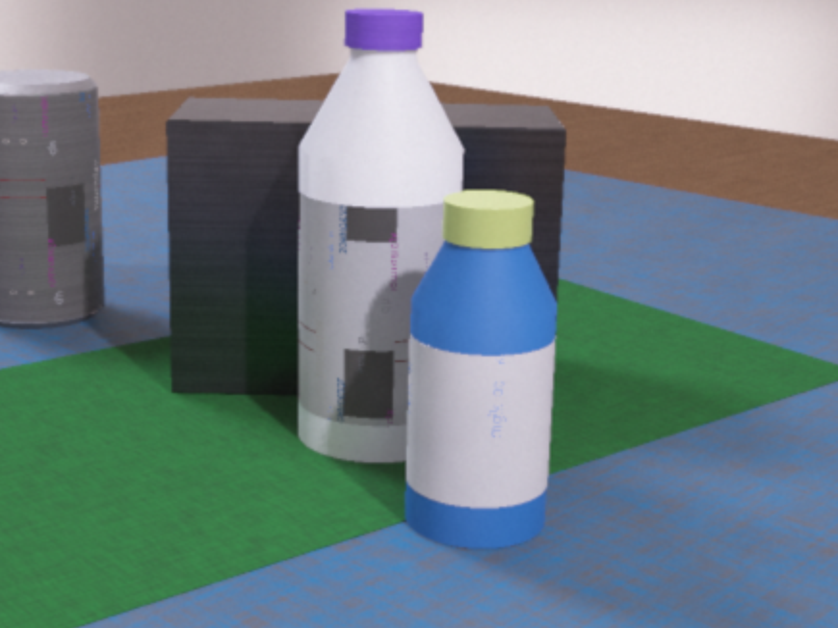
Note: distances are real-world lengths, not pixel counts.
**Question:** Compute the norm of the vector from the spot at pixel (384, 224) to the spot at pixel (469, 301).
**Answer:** 7.5 cm.

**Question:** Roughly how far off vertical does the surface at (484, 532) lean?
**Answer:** 0°.

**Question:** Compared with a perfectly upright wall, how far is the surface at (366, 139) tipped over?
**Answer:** 29°.

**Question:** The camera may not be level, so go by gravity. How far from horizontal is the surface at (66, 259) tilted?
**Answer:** 90°.

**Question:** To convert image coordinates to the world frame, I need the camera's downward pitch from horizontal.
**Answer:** 17°.

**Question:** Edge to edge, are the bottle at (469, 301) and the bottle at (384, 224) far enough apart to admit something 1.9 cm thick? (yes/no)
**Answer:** Yes.

